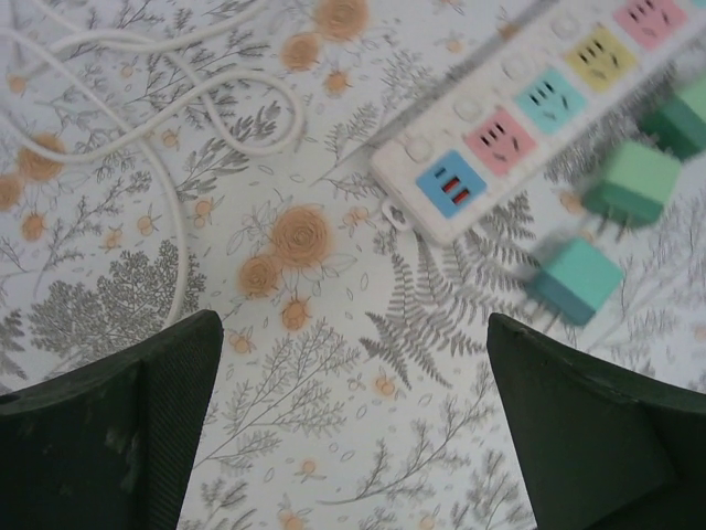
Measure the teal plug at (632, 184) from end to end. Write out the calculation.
Physical span ≈ 5.0 cm
Edge pixels: (615, 220), (650, 147)
Span in pixels = sqrt((650 - 615)^2 + (220 - 147)^2) = 81 px
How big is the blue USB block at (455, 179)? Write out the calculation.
Physical span ≈ 3.4 cm
Edge pixels: (431, 202), (470, 167)
Span in pixels = sqrt((470 - 431)^2 + (202 - 167)^2) = 52 px
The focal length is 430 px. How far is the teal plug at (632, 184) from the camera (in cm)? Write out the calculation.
Depth = focal length * physical span / span in pixels = 430 * 5.0 / 81 = 26.5 cm
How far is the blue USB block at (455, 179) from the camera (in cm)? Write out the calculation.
Depth = focal length * physical span / span in pixels = 430 * 3.4 / 52 = 28.1 cm
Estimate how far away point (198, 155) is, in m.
0.33
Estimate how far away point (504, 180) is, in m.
0.28
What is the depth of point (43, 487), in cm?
6.5
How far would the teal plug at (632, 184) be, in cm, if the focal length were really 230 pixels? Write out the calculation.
Depth = focal length * physical span / span in pixels = 230 * 5.0 / 81 = 14.2 cm
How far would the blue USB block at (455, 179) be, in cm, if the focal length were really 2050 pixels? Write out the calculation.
Depth = focal length * physical span / span in pixels = 2050 * 3.4 / 52 = 134.0 cm
